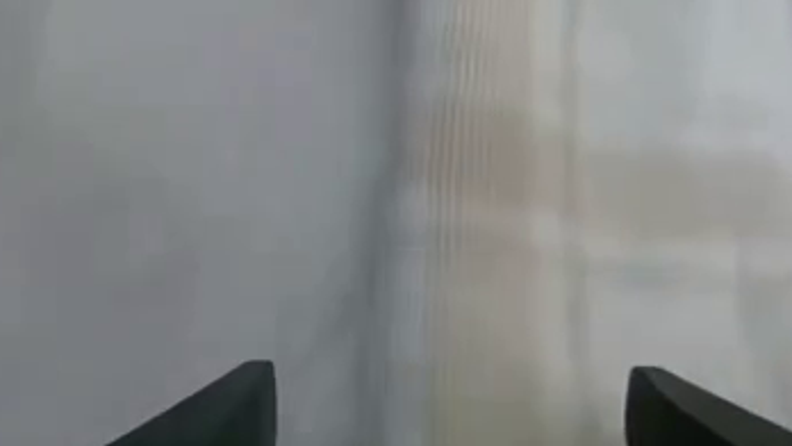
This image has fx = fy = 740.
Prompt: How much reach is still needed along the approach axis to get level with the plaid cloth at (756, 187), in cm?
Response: 6.0 centimeters

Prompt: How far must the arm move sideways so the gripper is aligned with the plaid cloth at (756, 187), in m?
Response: 0.071 meters right

